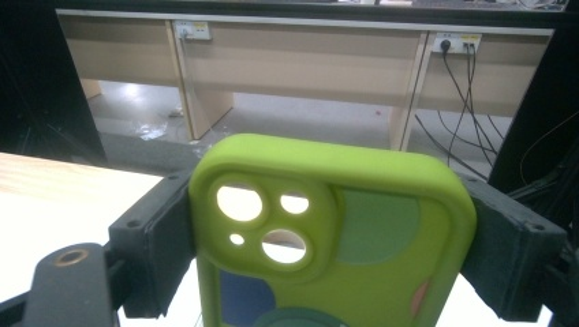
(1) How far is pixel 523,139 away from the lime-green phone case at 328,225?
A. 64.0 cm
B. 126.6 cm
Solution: B
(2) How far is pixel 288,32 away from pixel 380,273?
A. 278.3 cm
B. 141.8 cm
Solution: B
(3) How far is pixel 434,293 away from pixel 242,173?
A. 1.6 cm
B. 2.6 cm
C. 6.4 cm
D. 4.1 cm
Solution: C
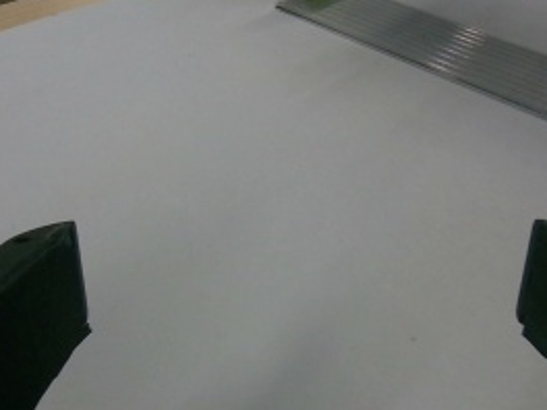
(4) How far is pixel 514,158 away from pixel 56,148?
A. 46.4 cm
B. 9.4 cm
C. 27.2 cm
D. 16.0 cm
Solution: C
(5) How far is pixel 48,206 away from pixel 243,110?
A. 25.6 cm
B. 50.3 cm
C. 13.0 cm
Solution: C
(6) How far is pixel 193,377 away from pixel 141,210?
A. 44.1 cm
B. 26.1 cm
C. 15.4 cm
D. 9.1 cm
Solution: D
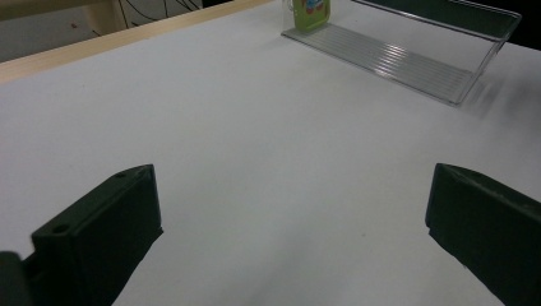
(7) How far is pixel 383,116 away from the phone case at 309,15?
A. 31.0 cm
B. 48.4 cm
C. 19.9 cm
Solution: C
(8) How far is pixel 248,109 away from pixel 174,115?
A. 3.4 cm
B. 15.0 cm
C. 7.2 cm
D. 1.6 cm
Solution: C
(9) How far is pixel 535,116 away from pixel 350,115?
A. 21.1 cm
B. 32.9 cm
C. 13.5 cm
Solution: A
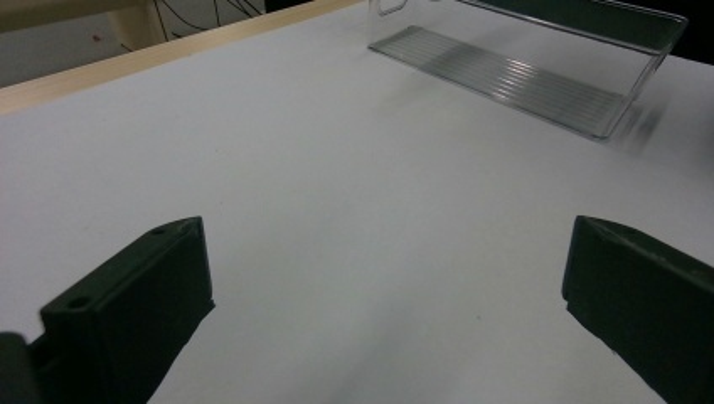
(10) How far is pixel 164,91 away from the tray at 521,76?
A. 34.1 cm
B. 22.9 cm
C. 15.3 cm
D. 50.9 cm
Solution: A
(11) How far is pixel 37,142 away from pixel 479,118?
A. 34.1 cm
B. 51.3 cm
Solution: A
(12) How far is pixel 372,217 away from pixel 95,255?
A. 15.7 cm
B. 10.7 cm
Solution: A
